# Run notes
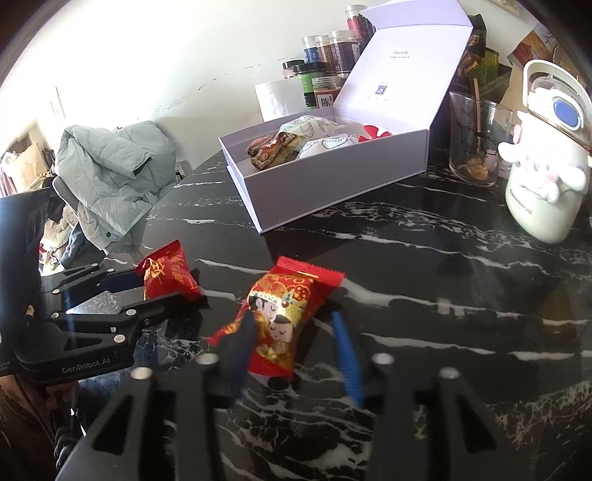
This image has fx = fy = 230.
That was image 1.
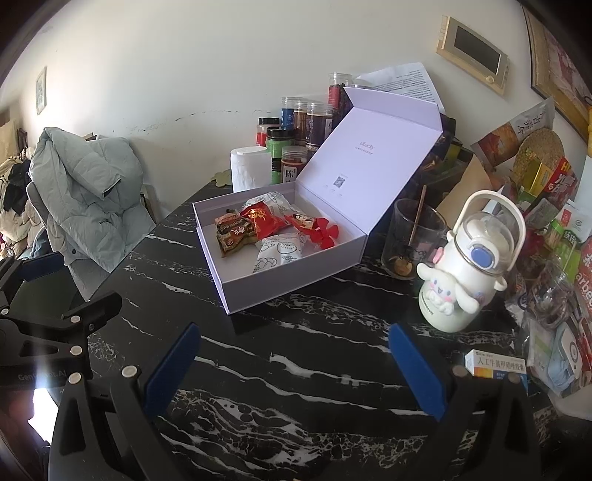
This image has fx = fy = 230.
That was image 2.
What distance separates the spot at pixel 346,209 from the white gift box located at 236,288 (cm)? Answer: 22
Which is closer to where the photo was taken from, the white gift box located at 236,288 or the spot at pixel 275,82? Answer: white gift box located at 236,288
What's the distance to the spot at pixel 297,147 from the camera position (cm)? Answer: 48
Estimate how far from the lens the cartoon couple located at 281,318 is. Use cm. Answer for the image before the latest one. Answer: 12
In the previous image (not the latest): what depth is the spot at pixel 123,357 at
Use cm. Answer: 9
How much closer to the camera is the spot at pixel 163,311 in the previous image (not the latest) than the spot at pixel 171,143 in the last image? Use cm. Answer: 55
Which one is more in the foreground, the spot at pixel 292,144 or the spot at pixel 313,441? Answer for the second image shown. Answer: spot at pixel 313,441
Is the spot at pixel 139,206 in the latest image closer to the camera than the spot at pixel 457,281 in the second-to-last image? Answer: No
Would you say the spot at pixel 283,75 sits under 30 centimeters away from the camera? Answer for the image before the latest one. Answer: No
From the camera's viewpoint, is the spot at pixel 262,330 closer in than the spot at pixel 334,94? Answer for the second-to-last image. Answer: Yes
